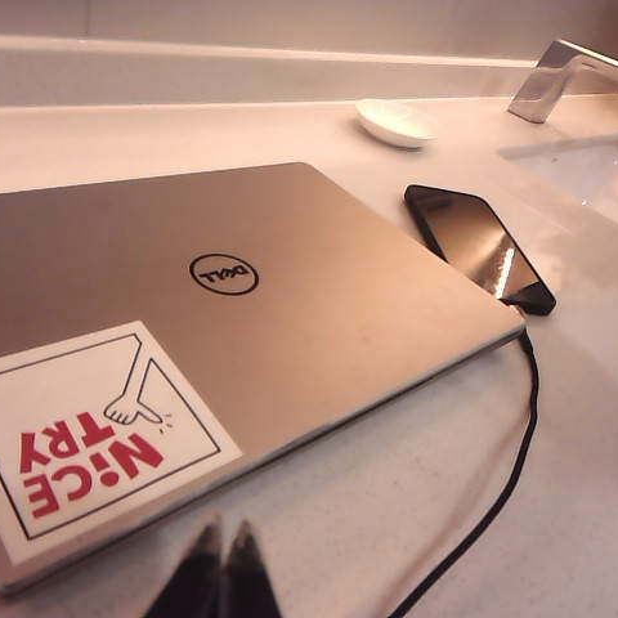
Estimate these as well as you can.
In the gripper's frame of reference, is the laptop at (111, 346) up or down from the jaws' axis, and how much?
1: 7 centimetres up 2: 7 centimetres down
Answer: 2
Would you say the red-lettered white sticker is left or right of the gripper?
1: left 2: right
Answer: 1
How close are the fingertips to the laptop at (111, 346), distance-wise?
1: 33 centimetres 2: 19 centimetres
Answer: 2
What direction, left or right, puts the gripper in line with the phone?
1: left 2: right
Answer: 2
